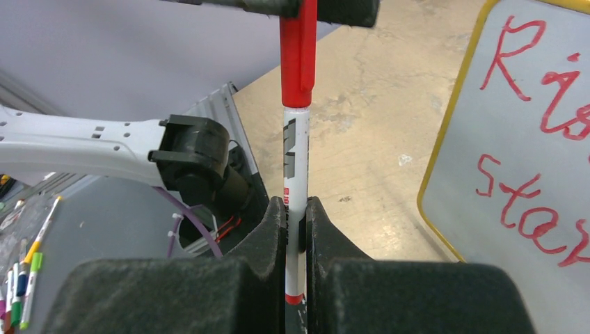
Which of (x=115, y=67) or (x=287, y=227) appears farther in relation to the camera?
(x=115, y=67)

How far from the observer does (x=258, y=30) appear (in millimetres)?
567

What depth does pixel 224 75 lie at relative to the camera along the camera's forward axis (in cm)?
60.9

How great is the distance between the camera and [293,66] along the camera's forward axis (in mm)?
100

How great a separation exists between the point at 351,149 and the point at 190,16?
363mm

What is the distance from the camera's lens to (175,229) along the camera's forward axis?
1.472ft

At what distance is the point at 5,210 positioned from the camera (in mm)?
811

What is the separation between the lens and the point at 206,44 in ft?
1.825

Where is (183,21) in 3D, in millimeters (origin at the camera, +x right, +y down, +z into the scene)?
(-202, -258, 515)

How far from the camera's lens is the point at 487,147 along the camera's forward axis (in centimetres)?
20.7

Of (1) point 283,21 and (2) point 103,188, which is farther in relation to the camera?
(2) point 103,188

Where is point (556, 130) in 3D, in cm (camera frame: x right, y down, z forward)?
(13.9, -2.2, 16.2)

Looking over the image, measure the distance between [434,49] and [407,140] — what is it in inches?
6.65

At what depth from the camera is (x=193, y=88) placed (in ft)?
1.997

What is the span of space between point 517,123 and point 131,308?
0.712ft

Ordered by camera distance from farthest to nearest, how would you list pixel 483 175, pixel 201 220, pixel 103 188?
pixel 103 188, pixel 201 220, pixel 483 175

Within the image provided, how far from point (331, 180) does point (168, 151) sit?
0.201 metres
